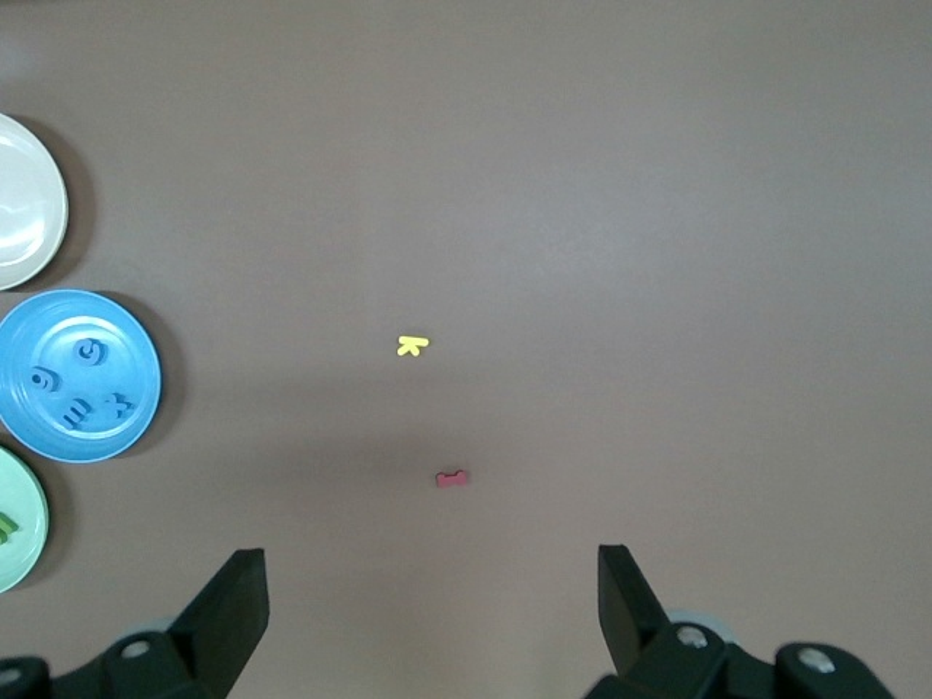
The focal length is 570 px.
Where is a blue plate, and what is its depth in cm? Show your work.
Position in the image: (79, 360)
Edges: (80, 291), (80, 462)
Apparent size = 462 − 291 = 171 px
Physical size ≈ 19.5 cm
Depth = focal length × physical size / apparent size = 570 × 19.5 / 171 = 65.0 cm
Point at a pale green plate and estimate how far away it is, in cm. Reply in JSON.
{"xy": [24, 508], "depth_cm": 65.8}
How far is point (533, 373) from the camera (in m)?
0.644
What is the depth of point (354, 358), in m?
0.647
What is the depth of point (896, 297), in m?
0.625
